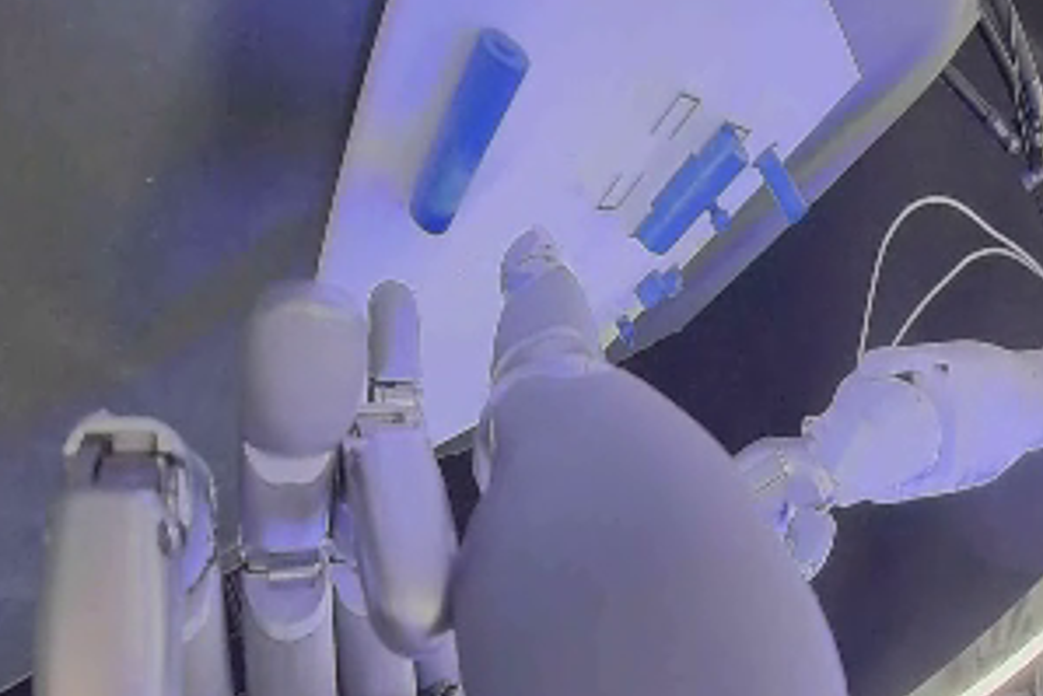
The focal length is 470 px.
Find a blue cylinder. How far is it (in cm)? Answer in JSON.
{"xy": [491, 71], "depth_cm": 9.8}
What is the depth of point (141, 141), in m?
0.075
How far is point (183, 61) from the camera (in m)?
0.069
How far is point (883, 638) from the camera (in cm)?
85.6
